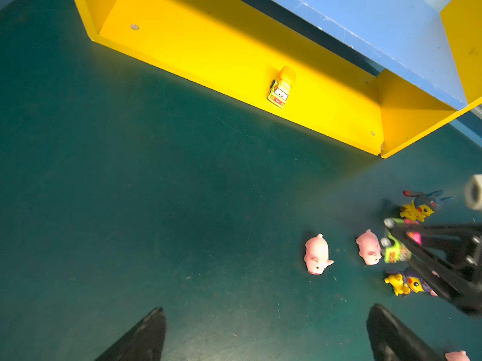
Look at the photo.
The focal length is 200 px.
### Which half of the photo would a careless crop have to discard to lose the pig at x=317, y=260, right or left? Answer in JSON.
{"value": "right"}

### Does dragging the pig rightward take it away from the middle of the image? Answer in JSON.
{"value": "yes"}

